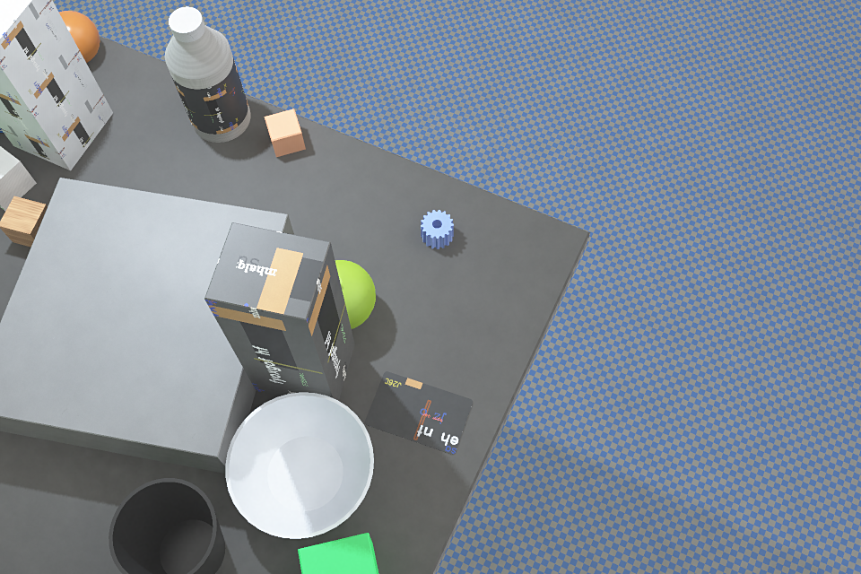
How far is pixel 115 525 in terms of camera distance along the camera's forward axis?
72.9cm

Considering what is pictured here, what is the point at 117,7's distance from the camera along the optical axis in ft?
6.742

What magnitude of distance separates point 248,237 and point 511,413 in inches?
40.53

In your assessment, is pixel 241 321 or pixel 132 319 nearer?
pixel 241 321

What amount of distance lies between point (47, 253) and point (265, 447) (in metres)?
0.267

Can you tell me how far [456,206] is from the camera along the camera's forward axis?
0.945m

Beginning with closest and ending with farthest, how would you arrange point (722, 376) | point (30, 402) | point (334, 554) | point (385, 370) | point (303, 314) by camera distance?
point (303, 314)
point (334, 554)
point (30, 402)
point (385, 370)
point (722, 376)

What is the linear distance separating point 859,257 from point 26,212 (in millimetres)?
1471

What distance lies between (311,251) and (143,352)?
22.0cm

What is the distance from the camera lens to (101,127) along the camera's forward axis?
989 millimetres

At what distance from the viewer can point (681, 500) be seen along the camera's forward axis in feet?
5.214

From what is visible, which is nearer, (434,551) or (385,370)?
(434,551)

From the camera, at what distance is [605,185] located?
1.849 m

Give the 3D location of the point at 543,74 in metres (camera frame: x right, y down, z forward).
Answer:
(0.233, -0.439, 1.963)

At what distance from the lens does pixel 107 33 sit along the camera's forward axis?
6.645 feet

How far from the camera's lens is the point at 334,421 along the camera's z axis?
2.734 feet

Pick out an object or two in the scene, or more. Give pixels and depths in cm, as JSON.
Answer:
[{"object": "cup", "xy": [166, 531], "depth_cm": 80.8}, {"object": "box", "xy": [282, 310], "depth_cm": 67.5}]

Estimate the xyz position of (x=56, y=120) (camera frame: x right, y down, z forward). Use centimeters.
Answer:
(-36.1, -16.1, 91.6)
